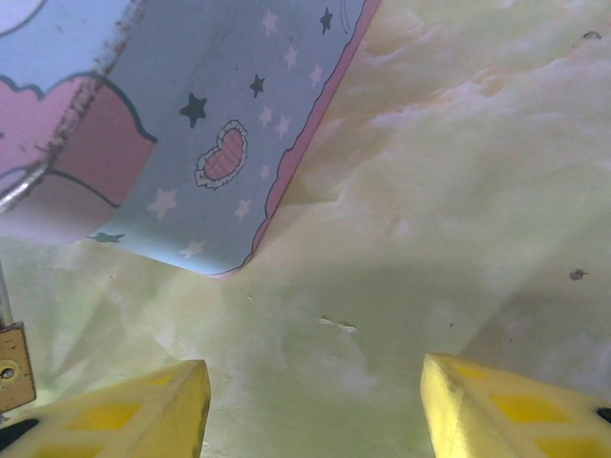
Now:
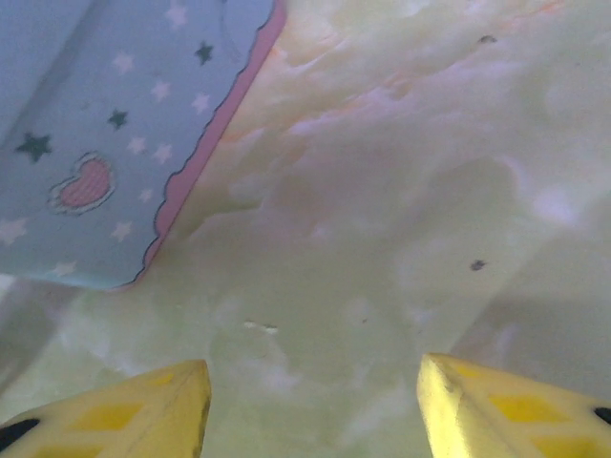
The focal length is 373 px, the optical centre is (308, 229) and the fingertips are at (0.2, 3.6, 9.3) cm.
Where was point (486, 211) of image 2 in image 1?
[586, 218]
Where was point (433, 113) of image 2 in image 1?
[529, 111]
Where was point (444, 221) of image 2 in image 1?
[539, 226]
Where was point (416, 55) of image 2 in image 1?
[511, 50]
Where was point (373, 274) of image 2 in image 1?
[460, 277]
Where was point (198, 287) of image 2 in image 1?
[271, 280]
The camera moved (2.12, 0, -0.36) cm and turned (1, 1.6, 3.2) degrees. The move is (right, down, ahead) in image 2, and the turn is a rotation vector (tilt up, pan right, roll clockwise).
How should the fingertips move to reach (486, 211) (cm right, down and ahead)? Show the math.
In image 1: (586, 218)
Lens distortion: small
Without the rotation = (586, 218) rotated by (-1, -1.6, -3.2) degrees = (569, 210)
Disparity in x = 569 - 486 = 83 px
Pixels from centre = 569 - 308 = 261 px
Depth = (focal length · move right - pixels from centre · move ahead) / disparity = (373 · 2.12 - 261 · (-0.36)) / 83 = (790.76 - (-93.96)) / 83 = 884.72 / 83 = 10.7 cm
Right of the camera = (x - centre x) · depth / focal length = (486 - 308) · 10.7 / 373 = 5.1 cm
Down from the camera = (y - centre y) · depth / focal length = (211 - 229) · 10.7 / 373 = -0.5 cm
From the fingertips = (right, down, depth) - fingertips = (5.1, -0.5, 10.7) - (0.2, 3.6, 9.3) = (4.9, -4.1, 1.4) cm
Between the fingers? no
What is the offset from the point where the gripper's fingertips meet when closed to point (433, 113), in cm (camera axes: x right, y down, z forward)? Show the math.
In image 1: (529, 111)
Lens distortion: small
Without the rotation = (529, 111) rotated by (-1, -1.6, -3.2) degrees = (507, 108)
Disparity in x = 507 - 433 = 74 px
Pixels from centre = 507 - 308 = 199 px
Depth = (focal length · move right - pixels from centre · move ahead) / disparity = (373 · 2.12 - 199 · (-0.36)) / 74 = (790.76 - (-71.64)) / 74 = 862.4 / 74 = 11.7 cm
Right of the camera = (x - centre x) · depth / focal length = (433 - 308) · 11.7 / 373 = 3.9 cm
Down from the camera = (y - centre y) · depth / focal length = (113 - 229) · 11.7 / 373 = -3.6 cm
From the fingertips = (right, down, depth) - fingertips = (3.9, -3.6, 11.7) - (0.2, 3.6, 9.3) = (3.7, -7.2, 2.4) cm
Between the fingers? no
